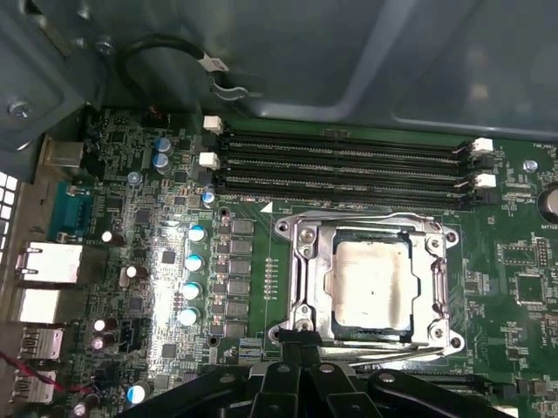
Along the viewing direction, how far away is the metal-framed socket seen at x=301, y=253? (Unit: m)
0.184m.
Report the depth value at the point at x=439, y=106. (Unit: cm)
18.3cm.
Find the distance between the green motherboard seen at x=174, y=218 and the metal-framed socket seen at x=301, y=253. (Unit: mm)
71mm.
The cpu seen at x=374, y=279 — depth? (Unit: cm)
17.9cm.
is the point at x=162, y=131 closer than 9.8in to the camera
Yes.
